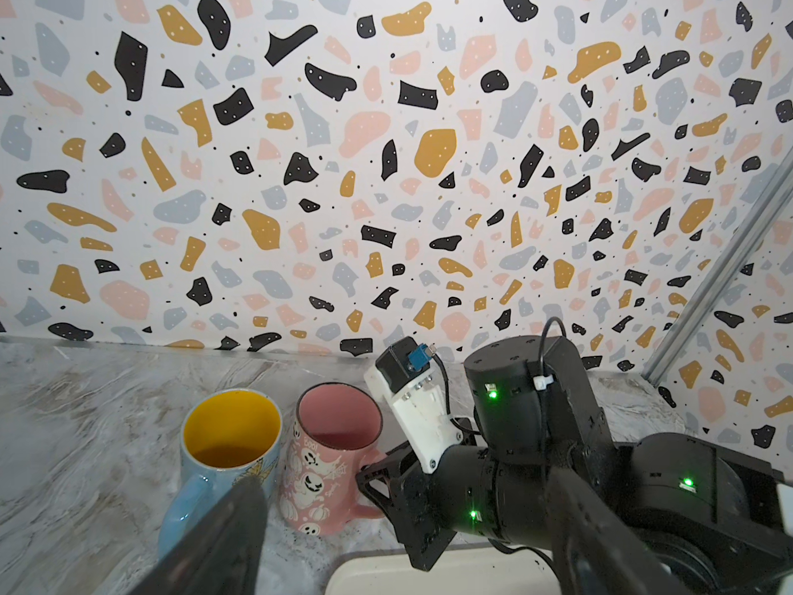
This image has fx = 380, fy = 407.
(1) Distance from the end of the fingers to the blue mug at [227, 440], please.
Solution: Around 0.359 m
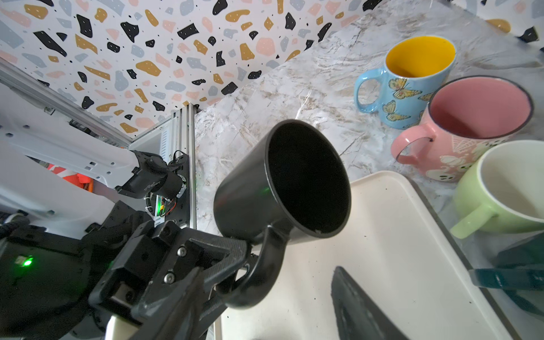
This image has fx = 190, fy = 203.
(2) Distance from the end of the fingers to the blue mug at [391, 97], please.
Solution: Around 0.335 m
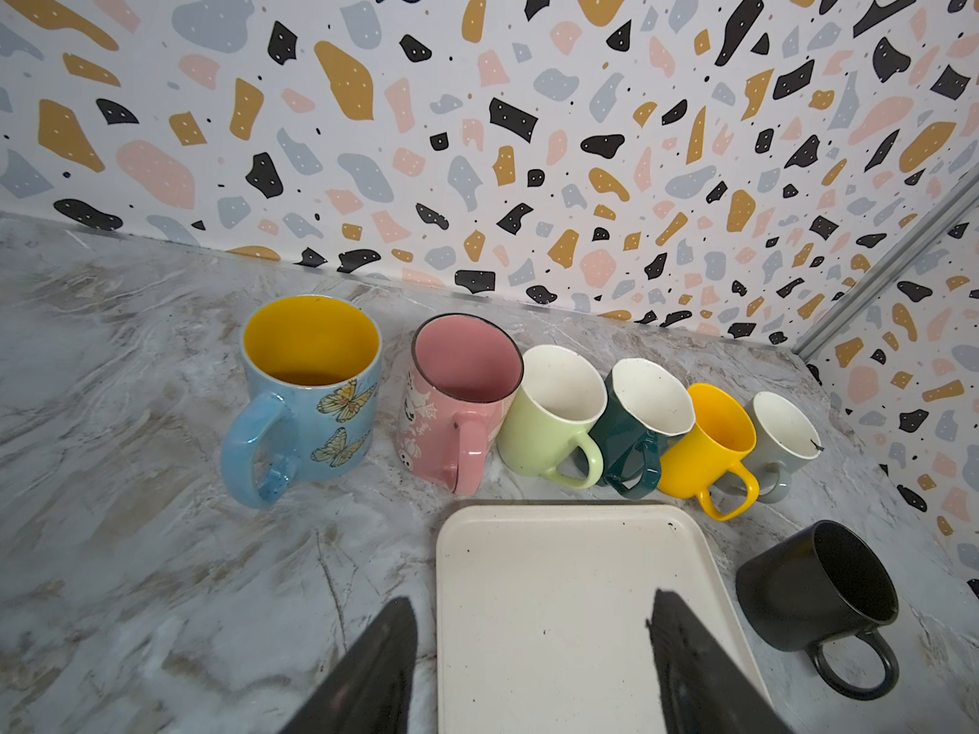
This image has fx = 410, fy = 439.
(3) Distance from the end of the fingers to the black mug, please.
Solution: Around 0.353 m
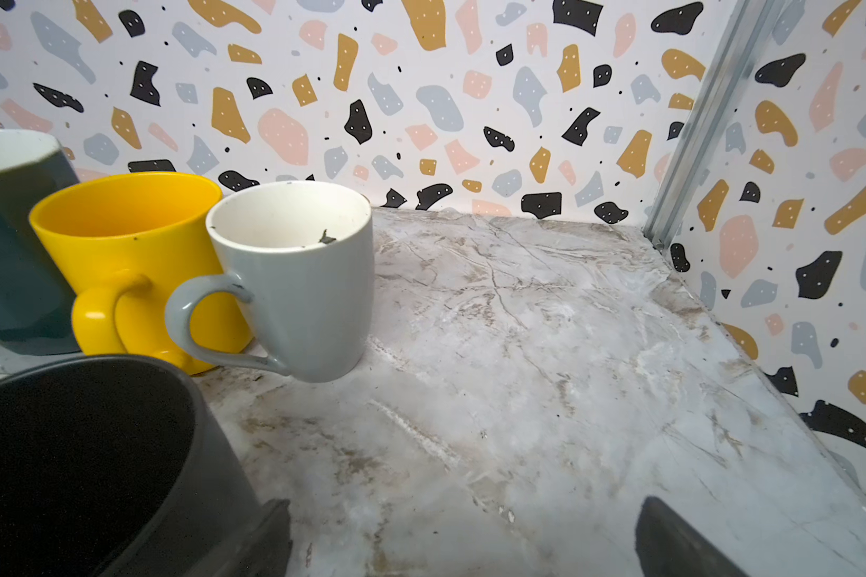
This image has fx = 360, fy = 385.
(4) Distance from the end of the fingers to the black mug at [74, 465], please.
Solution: Around 0.141 m
